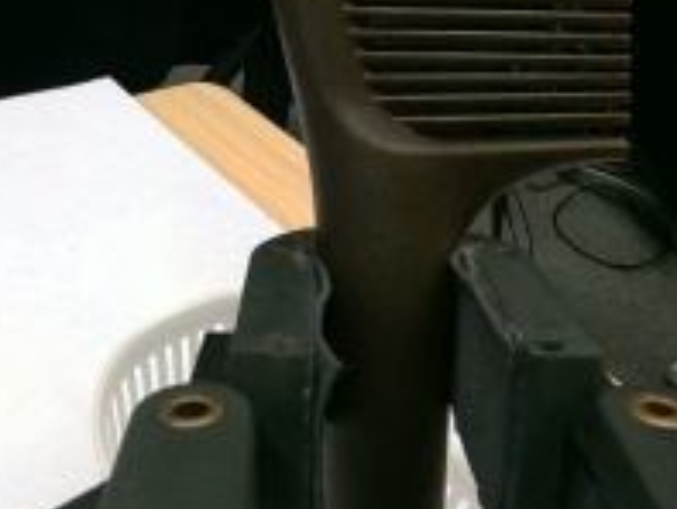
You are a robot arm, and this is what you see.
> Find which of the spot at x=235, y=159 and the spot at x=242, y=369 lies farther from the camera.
The spot at x=235, y=159.
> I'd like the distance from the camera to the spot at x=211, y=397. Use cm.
7.0 centimetres.
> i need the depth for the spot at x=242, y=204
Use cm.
47.1 centimetres.
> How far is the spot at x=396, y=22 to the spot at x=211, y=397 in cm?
4.7 centimetres.
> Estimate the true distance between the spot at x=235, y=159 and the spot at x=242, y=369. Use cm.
46.6 centimetres.
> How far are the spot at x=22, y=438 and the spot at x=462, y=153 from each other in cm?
28.6 centimetres.
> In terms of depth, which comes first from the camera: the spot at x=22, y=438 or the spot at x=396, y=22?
The spot at x=396, y=22.
